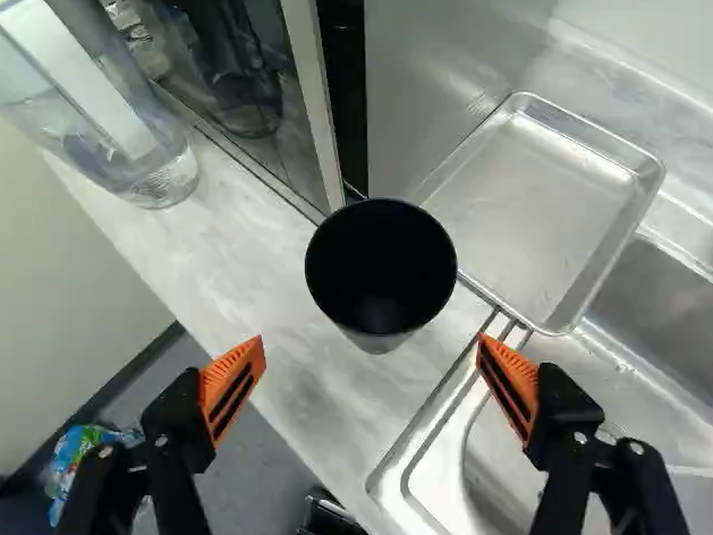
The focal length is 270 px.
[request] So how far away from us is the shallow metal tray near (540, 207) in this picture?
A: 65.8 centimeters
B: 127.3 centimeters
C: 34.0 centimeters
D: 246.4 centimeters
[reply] C
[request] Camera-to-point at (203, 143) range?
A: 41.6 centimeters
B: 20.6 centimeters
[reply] A
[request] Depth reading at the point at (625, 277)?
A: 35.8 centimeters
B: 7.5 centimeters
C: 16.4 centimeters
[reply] A
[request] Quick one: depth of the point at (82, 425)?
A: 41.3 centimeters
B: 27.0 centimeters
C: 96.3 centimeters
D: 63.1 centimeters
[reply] C
